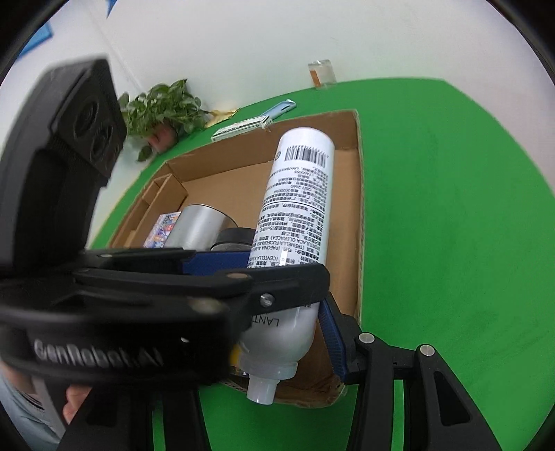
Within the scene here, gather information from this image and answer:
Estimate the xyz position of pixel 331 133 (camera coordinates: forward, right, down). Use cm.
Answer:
(28.0, 7.7, -15.8)

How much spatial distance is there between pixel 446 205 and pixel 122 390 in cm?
28.8

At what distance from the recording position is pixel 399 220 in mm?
204

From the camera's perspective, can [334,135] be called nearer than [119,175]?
Yes

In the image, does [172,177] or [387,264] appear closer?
[387,264]

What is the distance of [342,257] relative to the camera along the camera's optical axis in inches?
8.39

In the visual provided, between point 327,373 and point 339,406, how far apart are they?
0.035 metres

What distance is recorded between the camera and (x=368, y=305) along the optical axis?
0.174m

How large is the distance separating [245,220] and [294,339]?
231 millimetres

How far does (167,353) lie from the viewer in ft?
0.160

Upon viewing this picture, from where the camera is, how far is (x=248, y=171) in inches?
14.75

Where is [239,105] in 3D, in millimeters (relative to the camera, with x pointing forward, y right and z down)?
(842, -185, -632)

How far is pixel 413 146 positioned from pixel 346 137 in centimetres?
11.1

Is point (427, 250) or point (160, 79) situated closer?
point (427, 250)

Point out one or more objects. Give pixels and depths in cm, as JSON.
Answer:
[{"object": "potted plant", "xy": [162, 111], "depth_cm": 78.0}, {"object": "green table", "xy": [451, 207], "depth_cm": 18.4}]

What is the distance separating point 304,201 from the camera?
108 mm

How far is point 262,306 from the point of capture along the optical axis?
2.80 inches

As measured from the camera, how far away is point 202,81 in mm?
747
